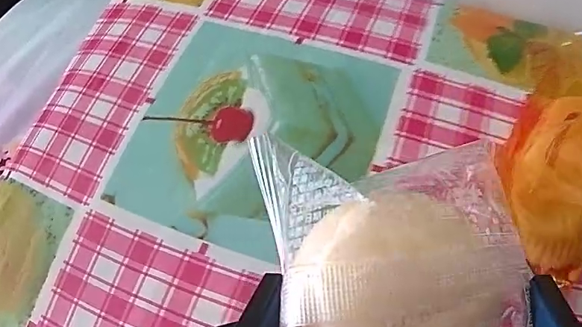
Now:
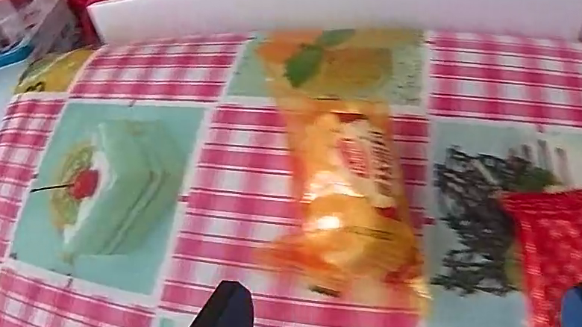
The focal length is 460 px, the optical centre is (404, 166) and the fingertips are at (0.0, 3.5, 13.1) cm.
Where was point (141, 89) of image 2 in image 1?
[311, 28]
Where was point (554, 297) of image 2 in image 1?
out of view
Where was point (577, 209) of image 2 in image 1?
out of view
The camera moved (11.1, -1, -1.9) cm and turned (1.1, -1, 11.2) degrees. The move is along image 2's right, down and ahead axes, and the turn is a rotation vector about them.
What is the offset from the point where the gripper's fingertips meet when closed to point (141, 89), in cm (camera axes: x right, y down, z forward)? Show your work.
In image 1: (311, 28)
Lens distortion: too large to triangulate
Depth ≈ 26.2 cm
Right of the camera ≈ -17.1 cm
Down from the camera ≈ -5.0 cm
Offset = (right, down, depth) − fingertips = (-17.1, -5.0, 26.2) − (0.0, 3.5, 13.1) = (-17.1, -8.5, 13.1) cm
Is that point where the fingertips would close? no
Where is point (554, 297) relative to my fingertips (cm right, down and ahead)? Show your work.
In image 1: out of view, so can't triangulate
Depth ≈ 18.8 cm
Right of the camera ≈ 6.6 cm
Down from the camera ≈ 5.7 cm
Offset = (right, down, depth) − fingertips = (6.6, 5.7, 18.8) − (0.0, 3.5, 13.1) = (6.6, 2.2, 5.7) cm
Is that point where the fingertips would close? no
